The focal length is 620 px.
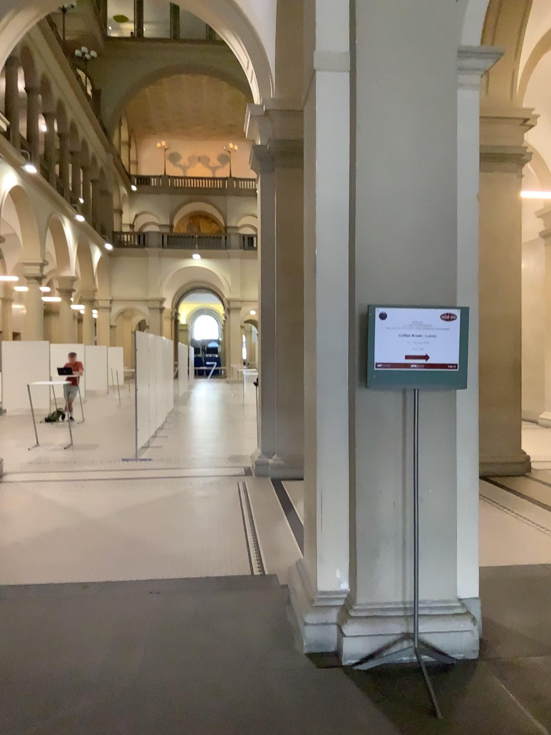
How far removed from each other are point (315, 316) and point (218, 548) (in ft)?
7.33

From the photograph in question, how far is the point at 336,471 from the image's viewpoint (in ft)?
10.9

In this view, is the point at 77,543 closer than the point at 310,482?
No

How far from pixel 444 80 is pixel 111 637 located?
3.51 metres

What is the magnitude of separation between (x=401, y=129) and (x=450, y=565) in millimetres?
2353

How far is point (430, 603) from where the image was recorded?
3.24 metres

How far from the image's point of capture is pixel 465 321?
3080mm

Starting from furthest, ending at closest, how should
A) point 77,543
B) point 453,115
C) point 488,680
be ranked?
point 77,543 > point 453,115 > point 488,680

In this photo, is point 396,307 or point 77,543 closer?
point 396,307

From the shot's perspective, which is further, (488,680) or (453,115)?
(453,115)

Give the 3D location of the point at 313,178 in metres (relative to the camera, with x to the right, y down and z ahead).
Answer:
(0.21, -1.00, 3.39)

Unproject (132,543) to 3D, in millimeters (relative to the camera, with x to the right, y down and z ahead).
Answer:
(-1093, 1406, 4723)

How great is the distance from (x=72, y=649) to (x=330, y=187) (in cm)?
282

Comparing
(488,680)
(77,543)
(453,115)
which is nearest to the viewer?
(488,680)

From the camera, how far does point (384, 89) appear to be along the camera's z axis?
3.21m

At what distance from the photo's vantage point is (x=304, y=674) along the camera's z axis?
3010mm

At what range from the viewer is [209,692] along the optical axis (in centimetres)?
286

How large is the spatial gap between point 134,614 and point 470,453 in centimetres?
219

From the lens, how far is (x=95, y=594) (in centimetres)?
397

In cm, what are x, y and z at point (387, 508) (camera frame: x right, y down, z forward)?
(59, 78, 322)

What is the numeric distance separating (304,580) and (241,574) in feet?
3.26

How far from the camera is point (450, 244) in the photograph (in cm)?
333

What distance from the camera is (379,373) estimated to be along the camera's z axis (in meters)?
2.98
